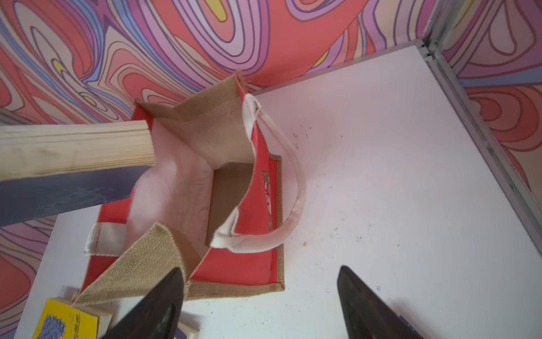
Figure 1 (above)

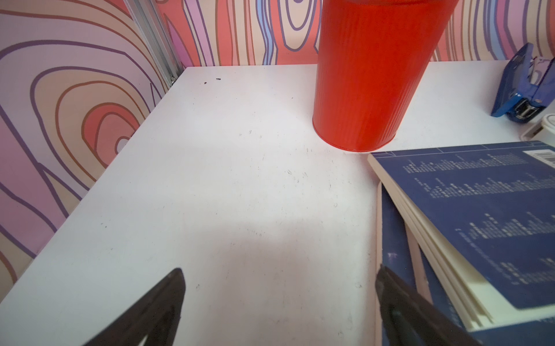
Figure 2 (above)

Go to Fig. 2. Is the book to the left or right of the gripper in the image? right
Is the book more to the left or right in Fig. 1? left
